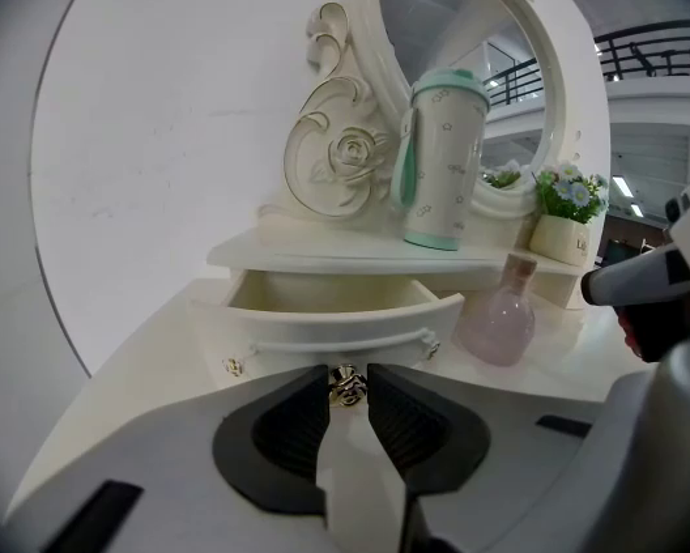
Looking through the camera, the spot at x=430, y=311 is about 116 millimetres away.
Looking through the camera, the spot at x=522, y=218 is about 286 millimetres away.
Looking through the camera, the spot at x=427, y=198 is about 178 millimetres away.
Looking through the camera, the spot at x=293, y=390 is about 76 millimetres away.
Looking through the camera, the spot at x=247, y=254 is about 138 millimetres away.
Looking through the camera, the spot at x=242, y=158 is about 228 millimetres away.
